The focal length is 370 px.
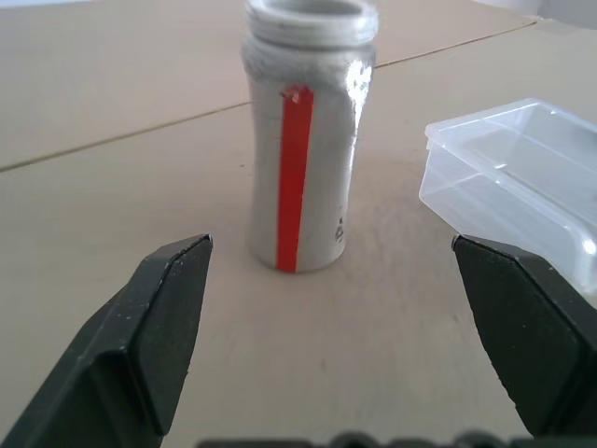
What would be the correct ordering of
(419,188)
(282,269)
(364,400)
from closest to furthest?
1. (364,400)
2. (282,269)
3. (419,188)

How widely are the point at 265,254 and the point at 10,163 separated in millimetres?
179

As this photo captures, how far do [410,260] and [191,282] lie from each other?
0.439 feet

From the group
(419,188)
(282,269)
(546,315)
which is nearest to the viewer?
(546,315)

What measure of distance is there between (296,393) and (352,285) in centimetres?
5.9

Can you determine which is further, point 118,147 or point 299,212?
point 118,147

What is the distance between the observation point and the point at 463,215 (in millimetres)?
199

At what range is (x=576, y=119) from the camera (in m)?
0.227

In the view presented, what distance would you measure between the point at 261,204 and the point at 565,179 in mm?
202

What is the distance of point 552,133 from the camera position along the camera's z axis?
0.234 meters

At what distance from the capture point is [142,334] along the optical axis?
61mm

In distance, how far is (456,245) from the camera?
10.4cm

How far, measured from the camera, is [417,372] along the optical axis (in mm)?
146

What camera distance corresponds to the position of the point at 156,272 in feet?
0.241

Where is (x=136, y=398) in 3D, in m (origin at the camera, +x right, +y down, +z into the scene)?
(-0.028, 0.030, 0.063)

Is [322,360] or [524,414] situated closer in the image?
[524,414]

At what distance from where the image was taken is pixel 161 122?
0.274 metres

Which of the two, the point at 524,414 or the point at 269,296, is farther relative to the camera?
the point at 269,296

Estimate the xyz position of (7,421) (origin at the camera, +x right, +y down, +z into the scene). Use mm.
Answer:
(-99, 66, 123)

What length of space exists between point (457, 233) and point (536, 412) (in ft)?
0.492

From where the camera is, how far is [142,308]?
64 mm

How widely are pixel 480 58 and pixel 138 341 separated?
497 mm

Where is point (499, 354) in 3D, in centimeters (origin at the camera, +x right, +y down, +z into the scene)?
(4.3, 2.8, 7.9)
